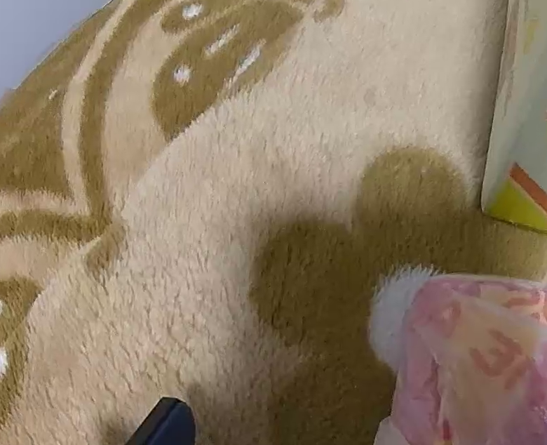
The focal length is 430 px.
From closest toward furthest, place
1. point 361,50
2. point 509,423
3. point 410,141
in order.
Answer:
point 509,423, point 410,141, point 361,50

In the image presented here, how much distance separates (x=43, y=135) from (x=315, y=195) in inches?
6.64

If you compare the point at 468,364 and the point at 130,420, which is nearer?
the point at 468,364

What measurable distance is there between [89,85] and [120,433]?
182mm

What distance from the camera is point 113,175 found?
7.71 inches

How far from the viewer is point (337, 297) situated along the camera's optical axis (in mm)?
133

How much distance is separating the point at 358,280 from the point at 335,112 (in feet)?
0.22

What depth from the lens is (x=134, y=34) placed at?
0.23 metres

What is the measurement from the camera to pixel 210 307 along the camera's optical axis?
0.14 metres

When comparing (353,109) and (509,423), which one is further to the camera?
(353,109)

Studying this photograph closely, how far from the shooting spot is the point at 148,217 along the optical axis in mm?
159

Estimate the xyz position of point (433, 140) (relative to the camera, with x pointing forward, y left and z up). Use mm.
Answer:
(149, -57, 31)

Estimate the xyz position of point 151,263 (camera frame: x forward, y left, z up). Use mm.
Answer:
(150, 44, -13)

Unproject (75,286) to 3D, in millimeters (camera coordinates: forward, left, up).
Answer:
(154, 78, -22)

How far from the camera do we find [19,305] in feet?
0.60

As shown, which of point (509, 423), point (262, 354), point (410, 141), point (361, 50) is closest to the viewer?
point (509, 423)

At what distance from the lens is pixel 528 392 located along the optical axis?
8.2 cm

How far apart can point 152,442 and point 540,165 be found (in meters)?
0.12

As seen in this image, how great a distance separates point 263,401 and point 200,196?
0.07 metres

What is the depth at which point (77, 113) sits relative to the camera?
218 mm

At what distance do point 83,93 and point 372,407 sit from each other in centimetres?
21.6

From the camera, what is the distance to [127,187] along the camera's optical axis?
19.2 cm

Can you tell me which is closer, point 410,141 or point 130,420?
point 130,420
